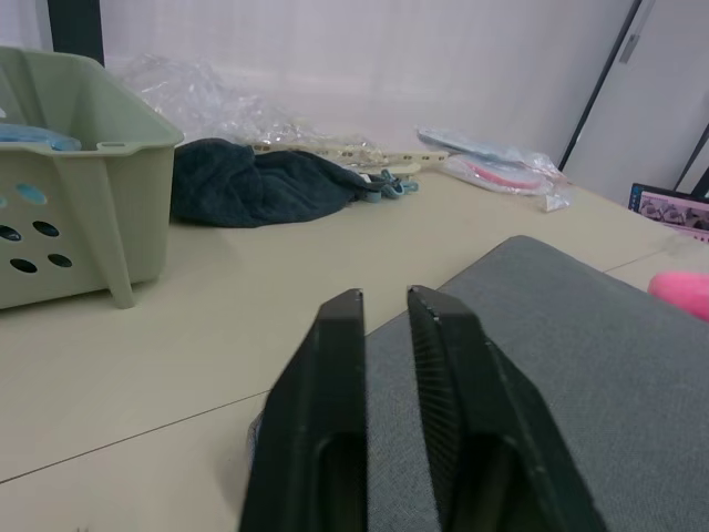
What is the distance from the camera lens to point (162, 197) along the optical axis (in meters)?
0.261

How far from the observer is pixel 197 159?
0.390 meters

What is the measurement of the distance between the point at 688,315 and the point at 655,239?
13.18 inches

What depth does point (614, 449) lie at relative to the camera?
21.0cm

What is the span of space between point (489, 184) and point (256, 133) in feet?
1.173

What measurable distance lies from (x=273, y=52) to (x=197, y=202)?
1.549ft

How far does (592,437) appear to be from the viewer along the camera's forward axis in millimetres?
215

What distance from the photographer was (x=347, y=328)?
0.246 feet

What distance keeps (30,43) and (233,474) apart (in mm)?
610

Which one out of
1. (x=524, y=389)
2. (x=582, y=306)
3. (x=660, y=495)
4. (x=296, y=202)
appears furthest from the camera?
(x=296, y=202)

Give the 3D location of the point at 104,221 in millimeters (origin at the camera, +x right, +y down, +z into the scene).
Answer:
(-142, -25, 244)

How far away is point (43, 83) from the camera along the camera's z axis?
0.405m

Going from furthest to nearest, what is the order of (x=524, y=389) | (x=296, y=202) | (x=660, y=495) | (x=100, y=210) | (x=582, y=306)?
(x=296, y=202) > (x=582, y=306) > (x=100, y=210) > (x=660, y=495) > (x=524, y=389)

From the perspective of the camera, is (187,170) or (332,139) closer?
(187,170)

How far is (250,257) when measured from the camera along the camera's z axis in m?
0.379

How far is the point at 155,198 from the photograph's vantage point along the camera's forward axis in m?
0.258

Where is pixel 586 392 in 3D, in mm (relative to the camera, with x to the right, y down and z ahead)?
(128, 70, 240)

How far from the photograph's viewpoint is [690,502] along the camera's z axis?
0.191 metres

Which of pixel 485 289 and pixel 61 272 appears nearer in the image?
pixel 61 272

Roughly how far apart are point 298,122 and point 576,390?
0.452 meters

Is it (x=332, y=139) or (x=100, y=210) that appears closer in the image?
(x=100, y=210)

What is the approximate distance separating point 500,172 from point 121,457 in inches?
25.54

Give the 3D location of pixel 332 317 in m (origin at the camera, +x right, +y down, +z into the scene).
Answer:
(-0.004, 0.009, 0.078)
